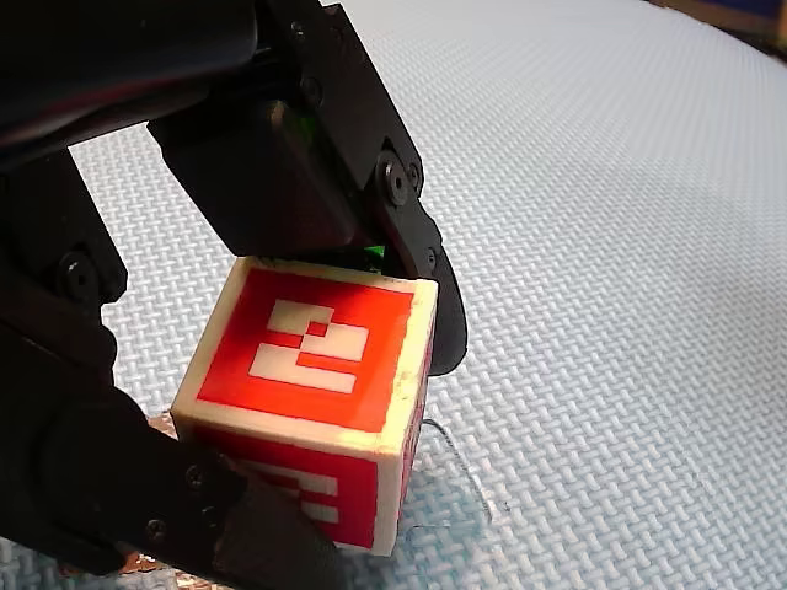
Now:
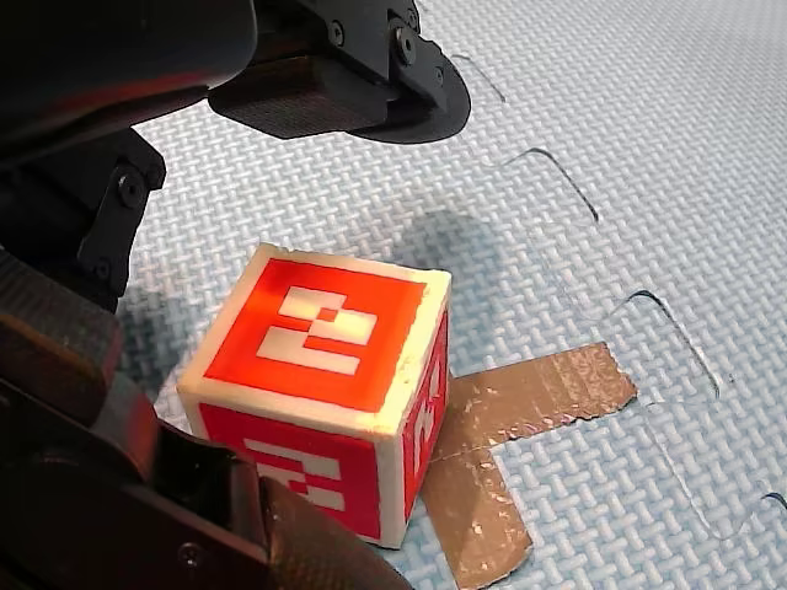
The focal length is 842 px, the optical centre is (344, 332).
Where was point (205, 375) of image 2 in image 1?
moved
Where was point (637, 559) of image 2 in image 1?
out of view
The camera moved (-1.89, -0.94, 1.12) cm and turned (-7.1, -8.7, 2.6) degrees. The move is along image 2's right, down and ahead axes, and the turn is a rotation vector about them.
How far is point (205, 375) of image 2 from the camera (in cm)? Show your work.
Match in image 1: it moved, so can't triangulate
Estimated depth ≈ 11.4 cm
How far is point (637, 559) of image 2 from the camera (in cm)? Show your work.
Match in image 1: out of view, so can't triangulate
Estimated depth ≈ 12.7 cm
